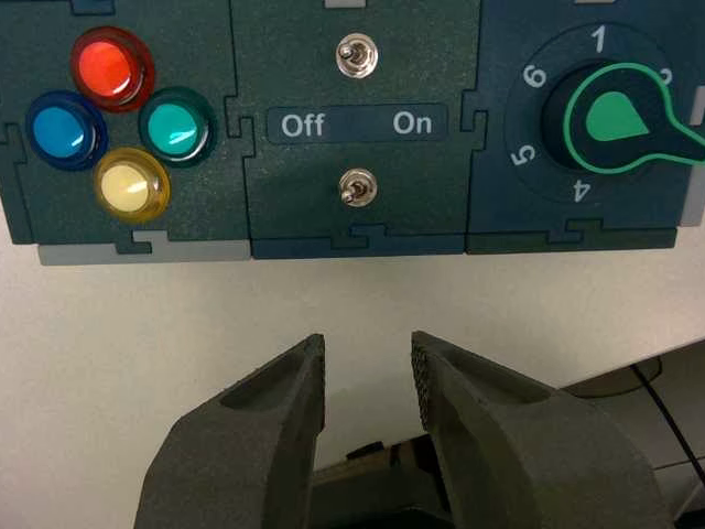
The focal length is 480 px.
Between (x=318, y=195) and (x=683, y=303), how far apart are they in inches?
11.05

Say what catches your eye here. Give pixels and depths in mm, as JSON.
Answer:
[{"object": "green knob", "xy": [621, 121], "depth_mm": 186}, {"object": "bottom switch", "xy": [356, 186], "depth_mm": 209}]

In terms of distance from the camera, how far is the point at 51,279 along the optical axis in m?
0.31

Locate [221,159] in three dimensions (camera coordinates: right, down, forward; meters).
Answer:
(-0.057, -0.046, 0.204)

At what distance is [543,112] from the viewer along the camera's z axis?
201 mm

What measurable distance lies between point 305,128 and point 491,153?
0.08 m

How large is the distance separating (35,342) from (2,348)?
0.082 ft

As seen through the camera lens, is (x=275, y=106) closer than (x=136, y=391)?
Yes

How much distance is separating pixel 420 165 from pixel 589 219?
0.08 meters

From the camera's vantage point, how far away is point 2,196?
0.671 feet

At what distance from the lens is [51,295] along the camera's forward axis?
1.031 feet

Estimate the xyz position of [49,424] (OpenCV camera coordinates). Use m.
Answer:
(-0.229, 0.121, 0.350)

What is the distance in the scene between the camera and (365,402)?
0.35 metres

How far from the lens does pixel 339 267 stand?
12.45 inches

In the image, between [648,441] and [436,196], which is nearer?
[436,196]

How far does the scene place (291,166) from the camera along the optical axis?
20.7 centimetres

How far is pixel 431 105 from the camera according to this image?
20.1cm

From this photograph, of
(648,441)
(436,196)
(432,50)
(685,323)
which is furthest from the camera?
(648,441)
